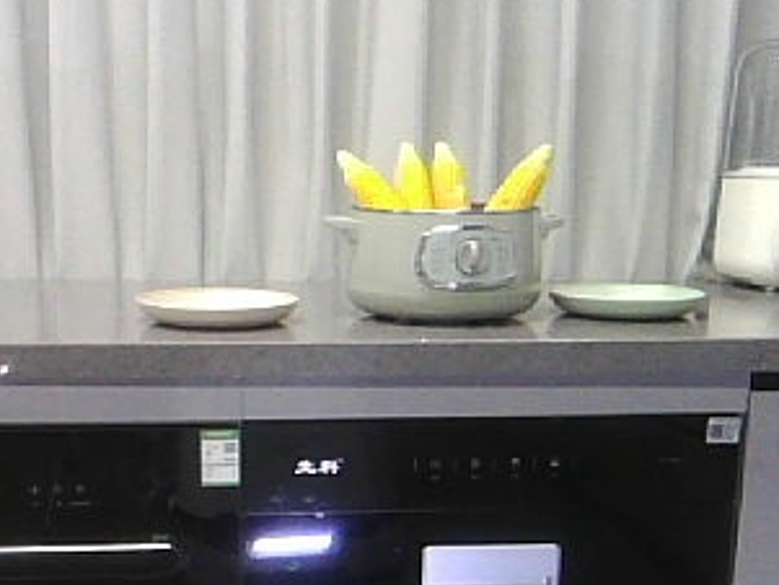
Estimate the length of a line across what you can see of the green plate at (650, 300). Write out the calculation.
Actual span ≈ 18.5 cm
Endpoints: (552, 300), (705, 300)
Span in pixels = 705 − 552 = 153 px
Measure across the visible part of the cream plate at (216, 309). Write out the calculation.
Actual span ≈ 17.6 cm
Endpoints: (141, 309), (293, 309)
Span in pixels = 293 − 141 = 152 px
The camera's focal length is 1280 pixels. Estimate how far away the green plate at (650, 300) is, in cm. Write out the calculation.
Depth = focal length × actual span / span in pixels = 1280 × 18.5 / 153 = 154.8 cm
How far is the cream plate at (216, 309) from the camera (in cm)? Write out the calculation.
Depth = focal length × actual span / span in pixels = 1280 × 17.6 / 152 = 148.2 cm
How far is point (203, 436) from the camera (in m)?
1.416
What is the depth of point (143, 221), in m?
1.967
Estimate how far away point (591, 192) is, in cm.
204.7
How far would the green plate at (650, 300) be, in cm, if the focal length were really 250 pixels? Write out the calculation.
Depth = focal length × actual span / span in pixels = 250 × 18.5 / 153 = 30.2 cm
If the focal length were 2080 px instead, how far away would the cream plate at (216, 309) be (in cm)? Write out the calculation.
Depth = focal length × actual span / span in pixels = 2080 × 17.6 / 152 = 240.8 cm
